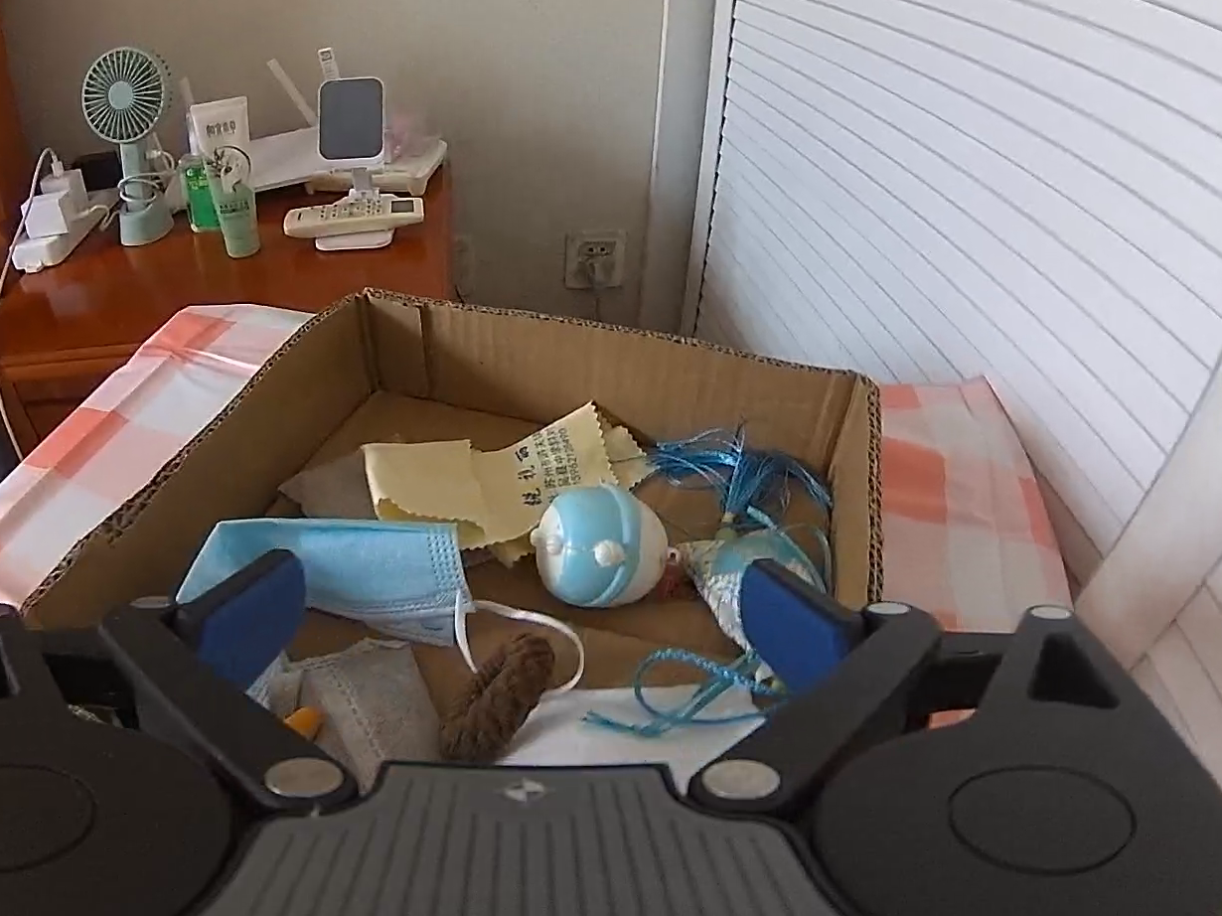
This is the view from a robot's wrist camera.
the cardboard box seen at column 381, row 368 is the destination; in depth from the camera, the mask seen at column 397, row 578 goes farther
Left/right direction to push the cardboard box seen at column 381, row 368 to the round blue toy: right.
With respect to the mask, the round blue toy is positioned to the right in the frame.
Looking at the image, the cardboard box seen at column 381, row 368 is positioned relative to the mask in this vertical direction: up.
